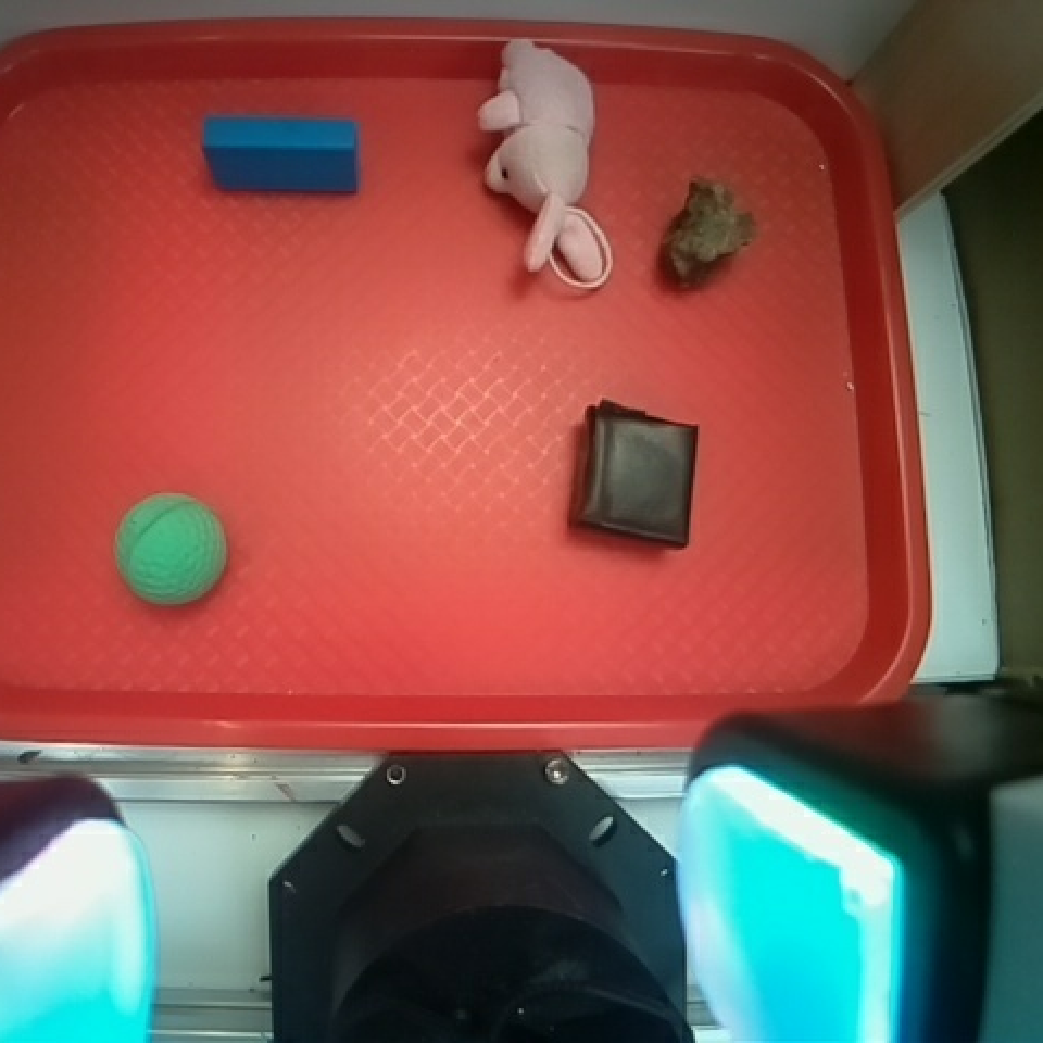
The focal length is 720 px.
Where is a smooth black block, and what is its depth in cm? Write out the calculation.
Pixel: (635, 472)
Edge pixels: (579, 464), (691, 481)
Size in pixels = √((691 - 579)² + (481 - 464)²) = 113 px
True size ≈ 4.6 cm
Depth = focal length × true size / size in pixels = 720 × 4.6 / 113 = 29.3 cm
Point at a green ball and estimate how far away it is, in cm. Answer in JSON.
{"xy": [168, 548], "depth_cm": 26.6}
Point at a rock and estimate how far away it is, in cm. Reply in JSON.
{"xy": [711, 233], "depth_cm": 29.8}
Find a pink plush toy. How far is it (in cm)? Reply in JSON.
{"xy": [542, 151], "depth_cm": 29.5}
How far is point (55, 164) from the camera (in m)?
0.308
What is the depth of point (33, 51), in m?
0.298
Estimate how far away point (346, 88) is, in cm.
31.6
